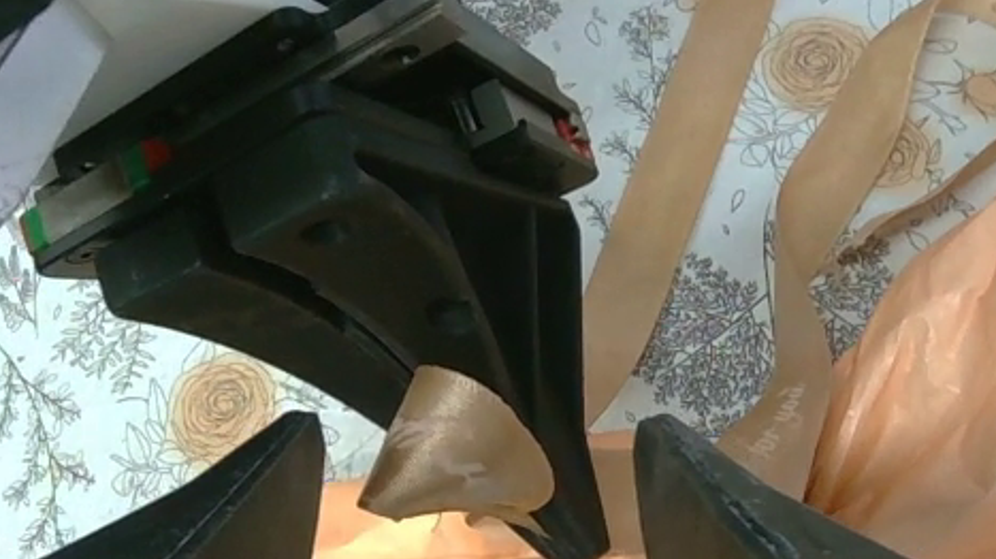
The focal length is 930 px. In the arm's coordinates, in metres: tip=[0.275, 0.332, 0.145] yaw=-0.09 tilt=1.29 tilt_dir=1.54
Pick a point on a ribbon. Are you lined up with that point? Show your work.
Ribbon: at (463, 461)
Spot straight below the gripper: (477, 435)
Offset right in the image: about -0.003 m
Offset up in the image: about -0.004 m
Image right, in the arm's axes = (cos(yaw), sin(yaw)) = (cos(-0.09), sin(-0.09)) = (0.996, -0.090)
Image up, in the arm's axes = (-sin(yaw), cos(yaw)) = (0.090, 0.996)
Move = offset right * image right + offset up * image up = -0.003 * (0.996, -0.090) + (-0.004) * (0.090, 0.996) = (-0.003, -0.004) m
New position = tip + move = (0.275, 0.332) + (-0.003, -0.004) = (0.272, 0.328) m
Distance to move = sqrt((-0.003)^2 + (-0.004)^2) = 0.005 m
Lined up (within 0.02 m)? 0.005 < 0.02, so yes
